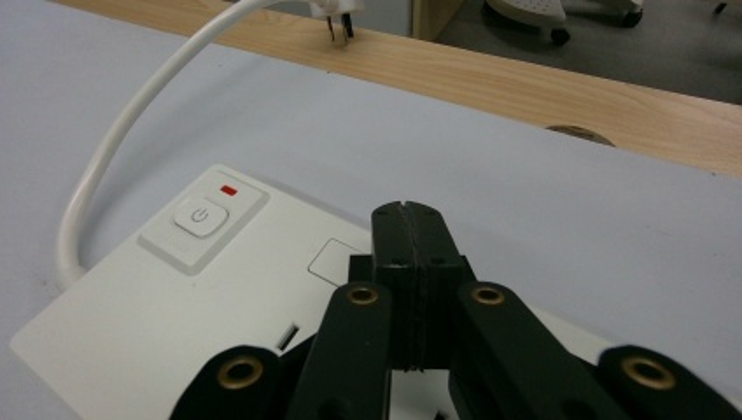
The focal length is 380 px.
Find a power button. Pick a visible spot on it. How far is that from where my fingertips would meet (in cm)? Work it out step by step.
Where the fingertips would meet: pixel (400, 232), depth: about 11.2 cm
Power button: pixel (202, 216), depth: about 12.9 cm
Ahead = object depth - fingertip depth = 12.9 - 11.2 = 1.7 cm
Right of the fingertips: about -6.6 cm
Down from the fingertips: about -0.4 cm
Total distance = sqrt(ahead^2 + right^2 + down^2) = sqrt(1.7^2 + (-6.6)^2 + (-0.4)^2) = 6.8 cm
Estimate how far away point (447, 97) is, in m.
0.247
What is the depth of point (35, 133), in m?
0.206
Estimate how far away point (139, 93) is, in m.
0.173
